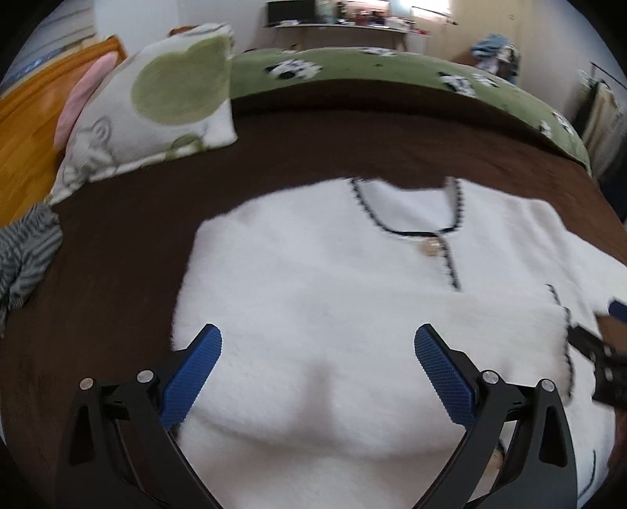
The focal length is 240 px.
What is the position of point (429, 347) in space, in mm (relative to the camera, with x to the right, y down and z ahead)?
(51, 39, 95)

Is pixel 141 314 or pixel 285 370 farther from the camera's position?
pixel 141 314

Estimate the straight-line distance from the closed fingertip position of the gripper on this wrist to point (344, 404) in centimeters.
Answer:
7.6

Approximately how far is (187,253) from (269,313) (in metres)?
0.14

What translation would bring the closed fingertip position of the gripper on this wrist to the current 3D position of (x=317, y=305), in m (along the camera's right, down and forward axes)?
(0.002, 0.004, 0.070)

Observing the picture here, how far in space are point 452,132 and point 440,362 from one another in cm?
55.2

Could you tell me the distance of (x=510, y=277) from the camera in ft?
0.68

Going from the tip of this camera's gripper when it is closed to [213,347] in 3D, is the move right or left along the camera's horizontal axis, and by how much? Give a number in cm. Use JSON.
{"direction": "left", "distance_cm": 4.7}

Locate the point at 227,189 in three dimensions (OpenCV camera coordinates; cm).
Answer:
(-12.4, -10.0, 31.8)

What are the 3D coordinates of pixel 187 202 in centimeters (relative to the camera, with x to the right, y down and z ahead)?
(-18.3, -8.3, 30.6)

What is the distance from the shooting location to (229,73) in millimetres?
382

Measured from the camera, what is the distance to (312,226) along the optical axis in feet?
0.82

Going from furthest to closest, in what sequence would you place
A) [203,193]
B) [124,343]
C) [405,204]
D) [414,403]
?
[203,193] > [405,204] > [124,343] > [414,403]

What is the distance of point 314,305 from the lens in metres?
0.20

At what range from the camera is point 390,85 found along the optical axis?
412 mm

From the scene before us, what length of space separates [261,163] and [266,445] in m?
0.36

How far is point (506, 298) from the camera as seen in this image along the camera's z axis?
19.1cm

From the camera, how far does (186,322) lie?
17.3cm

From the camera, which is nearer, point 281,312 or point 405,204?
point 281,312

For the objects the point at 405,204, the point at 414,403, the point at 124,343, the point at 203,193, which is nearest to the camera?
the point at 414,403

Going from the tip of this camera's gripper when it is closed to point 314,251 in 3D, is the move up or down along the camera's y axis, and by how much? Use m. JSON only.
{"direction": "up", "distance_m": 0.043}

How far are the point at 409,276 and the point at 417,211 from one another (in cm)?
9.7

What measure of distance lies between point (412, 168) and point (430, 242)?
16.7 cm

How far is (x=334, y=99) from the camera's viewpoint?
0.45 metres

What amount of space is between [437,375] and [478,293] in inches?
6.37

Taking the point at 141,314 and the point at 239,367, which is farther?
the point at 141,314

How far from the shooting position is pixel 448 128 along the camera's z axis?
0.44m
